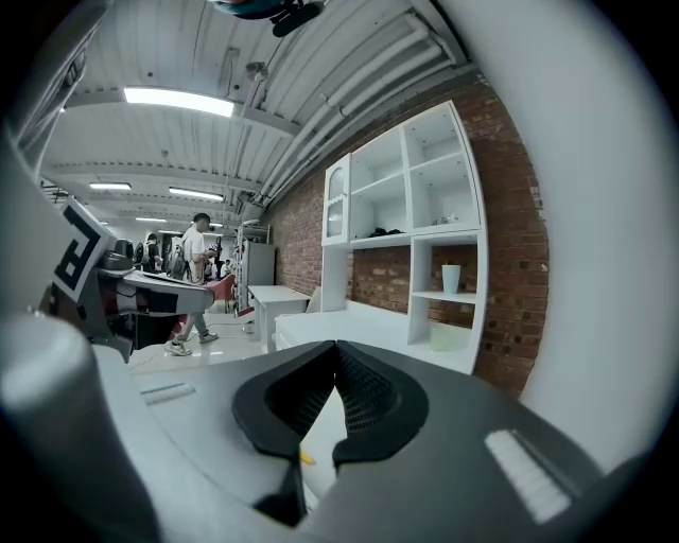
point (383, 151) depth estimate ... 0.89 m
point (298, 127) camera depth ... 1.63 m
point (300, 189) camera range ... 2.36 m
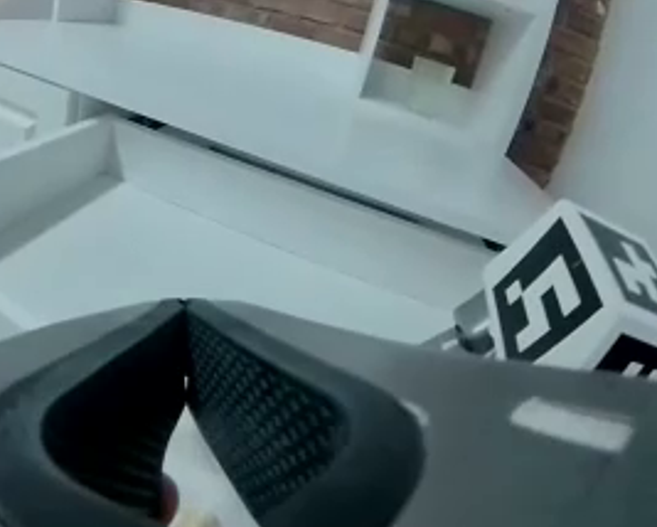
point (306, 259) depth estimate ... 0.44 m
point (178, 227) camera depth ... 0.39 m
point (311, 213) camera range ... 0.41 m
